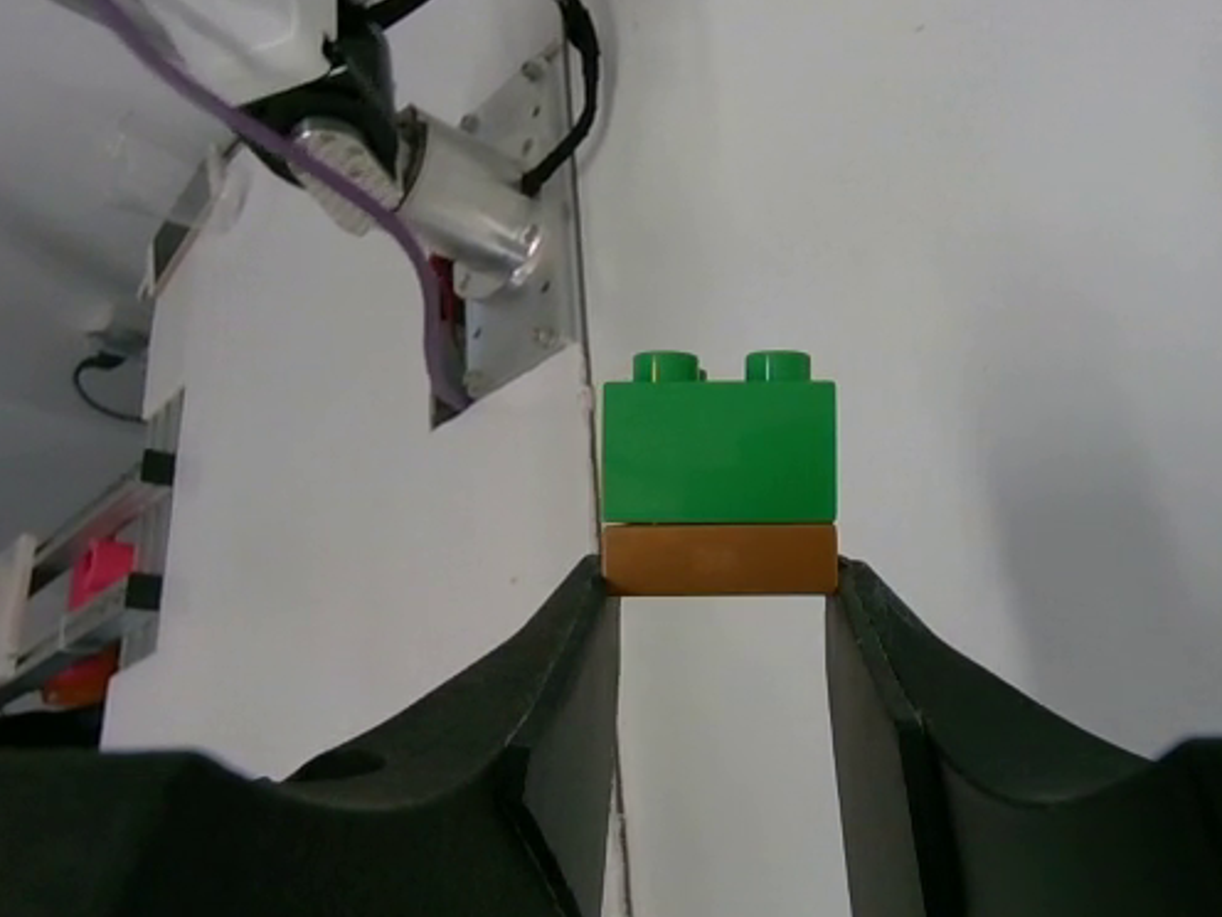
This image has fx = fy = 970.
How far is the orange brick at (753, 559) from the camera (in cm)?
13.0
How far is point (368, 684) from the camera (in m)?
0.545
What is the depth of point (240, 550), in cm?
69.4
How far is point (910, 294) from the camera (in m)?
0.370
